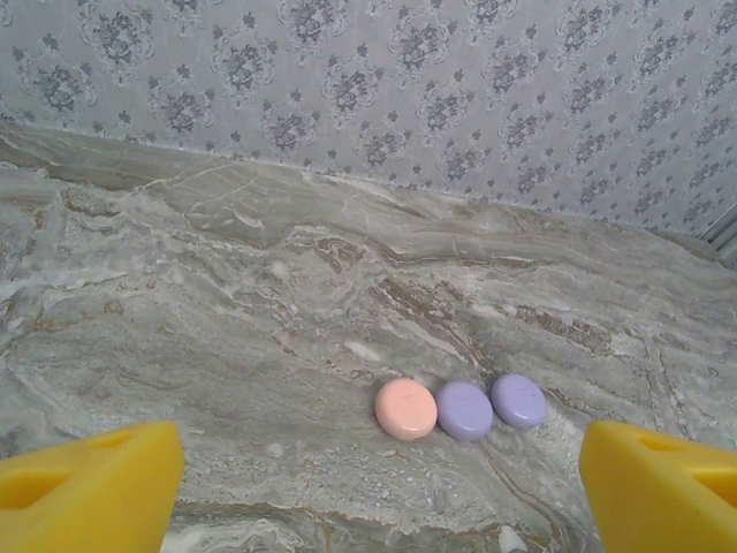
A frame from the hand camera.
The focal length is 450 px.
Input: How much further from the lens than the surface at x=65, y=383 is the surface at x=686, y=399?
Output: 0.183 m
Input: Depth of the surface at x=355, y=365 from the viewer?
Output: 0.381 m
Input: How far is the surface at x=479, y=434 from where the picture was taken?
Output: 0.356 m
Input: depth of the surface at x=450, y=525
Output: 0.315 m
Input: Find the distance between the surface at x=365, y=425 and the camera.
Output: 0.347 m
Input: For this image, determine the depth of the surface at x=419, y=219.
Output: 0.553 m
